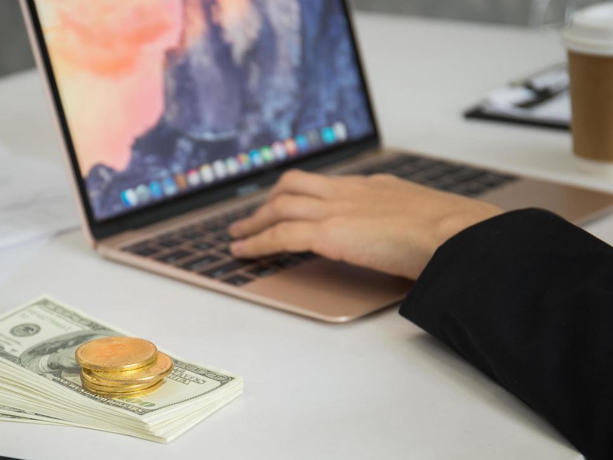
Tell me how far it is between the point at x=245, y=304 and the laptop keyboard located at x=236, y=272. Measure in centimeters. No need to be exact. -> 3
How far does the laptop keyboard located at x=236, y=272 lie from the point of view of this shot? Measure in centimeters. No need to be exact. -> 78
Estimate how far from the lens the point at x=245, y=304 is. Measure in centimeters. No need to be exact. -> 75
